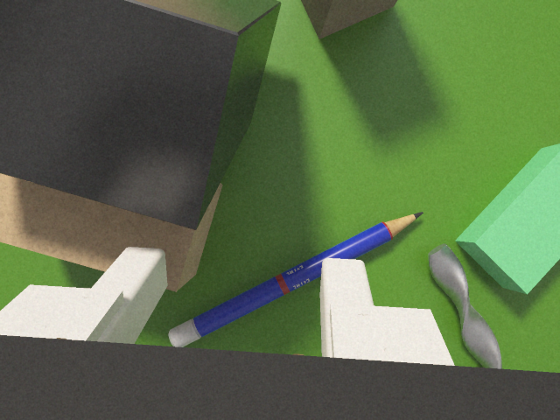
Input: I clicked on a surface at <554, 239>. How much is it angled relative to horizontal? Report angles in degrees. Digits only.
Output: 0
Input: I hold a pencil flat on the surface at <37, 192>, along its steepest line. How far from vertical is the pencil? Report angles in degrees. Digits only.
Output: 90
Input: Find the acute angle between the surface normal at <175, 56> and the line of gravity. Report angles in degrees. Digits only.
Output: 32
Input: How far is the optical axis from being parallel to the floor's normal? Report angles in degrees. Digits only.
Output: 3
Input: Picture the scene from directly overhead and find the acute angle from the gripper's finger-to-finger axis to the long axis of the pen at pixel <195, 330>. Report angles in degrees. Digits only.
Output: 30
